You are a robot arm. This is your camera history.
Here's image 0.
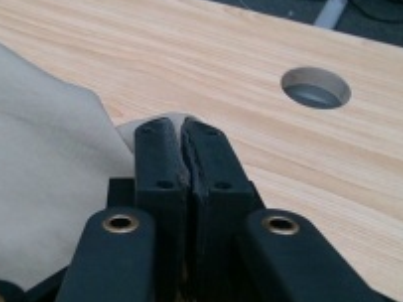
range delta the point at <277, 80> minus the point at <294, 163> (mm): 58
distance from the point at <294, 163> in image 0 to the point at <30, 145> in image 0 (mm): 188
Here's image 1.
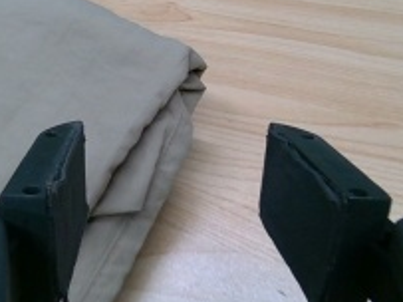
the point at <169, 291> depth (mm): 173
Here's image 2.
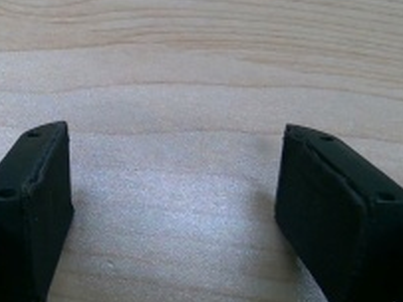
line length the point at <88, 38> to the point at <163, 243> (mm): 69
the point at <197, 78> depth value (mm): 129
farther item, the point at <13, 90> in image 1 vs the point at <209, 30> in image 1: point at <209, 30> in image 1
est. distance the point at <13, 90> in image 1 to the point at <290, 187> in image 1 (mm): 130
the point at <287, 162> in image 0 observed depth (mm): 279
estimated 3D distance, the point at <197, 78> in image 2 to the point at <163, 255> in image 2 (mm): 54
